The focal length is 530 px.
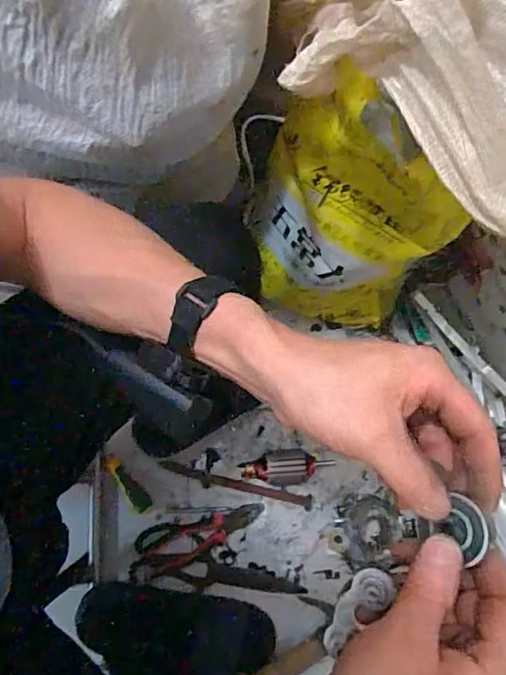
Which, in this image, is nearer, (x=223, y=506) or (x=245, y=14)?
(x=245, y=14)

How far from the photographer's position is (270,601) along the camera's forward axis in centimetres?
79.0

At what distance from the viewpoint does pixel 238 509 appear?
83.6 cm

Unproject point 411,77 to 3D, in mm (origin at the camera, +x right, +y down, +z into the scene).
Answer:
(101, -166, 336)

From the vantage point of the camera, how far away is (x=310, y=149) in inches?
21.95

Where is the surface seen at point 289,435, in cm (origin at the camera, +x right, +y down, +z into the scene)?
(6.0, 16.2, 87.0)

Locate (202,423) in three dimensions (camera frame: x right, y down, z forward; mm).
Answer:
(-82, 141, 860)

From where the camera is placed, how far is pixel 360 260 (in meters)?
0.63

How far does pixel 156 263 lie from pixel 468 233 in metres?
0.55

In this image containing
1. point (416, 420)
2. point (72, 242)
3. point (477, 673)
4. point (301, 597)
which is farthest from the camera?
point (301, 597)

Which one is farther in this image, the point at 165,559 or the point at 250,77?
the point at 165,559

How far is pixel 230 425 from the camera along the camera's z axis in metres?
0.87

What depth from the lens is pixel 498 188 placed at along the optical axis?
32.9 cm

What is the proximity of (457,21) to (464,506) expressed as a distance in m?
0.27

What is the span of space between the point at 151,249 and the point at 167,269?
0.068 feet

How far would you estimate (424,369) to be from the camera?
278mm

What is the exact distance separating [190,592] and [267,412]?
11.67 inches

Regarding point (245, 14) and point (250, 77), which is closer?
point (245, 14)

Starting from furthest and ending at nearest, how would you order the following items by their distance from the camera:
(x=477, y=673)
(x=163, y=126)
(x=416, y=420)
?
(x=163, y=126) → (x=416, y=420) → (x=477, y=673)

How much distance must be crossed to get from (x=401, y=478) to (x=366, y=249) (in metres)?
0.39

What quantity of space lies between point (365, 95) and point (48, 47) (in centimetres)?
26.8

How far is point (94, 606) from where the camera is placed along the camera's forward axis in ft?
2.52

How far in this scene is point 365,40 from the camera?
318 mm
